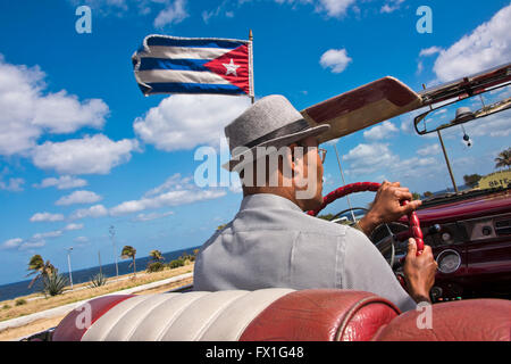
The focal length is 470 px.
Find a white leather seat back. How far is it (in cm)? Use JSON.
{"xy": [182, 315], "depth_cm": 88.5}
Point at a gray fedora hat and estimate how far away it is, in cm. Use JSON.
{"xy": [266, 129], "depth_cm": 139.7}
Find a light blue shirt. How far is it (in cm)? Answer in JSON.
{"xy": [292, 255], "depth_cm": 109.9}
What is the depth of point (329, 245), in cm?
106.3
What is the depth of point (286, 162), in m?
1.36
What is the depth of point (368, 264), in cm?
106.8
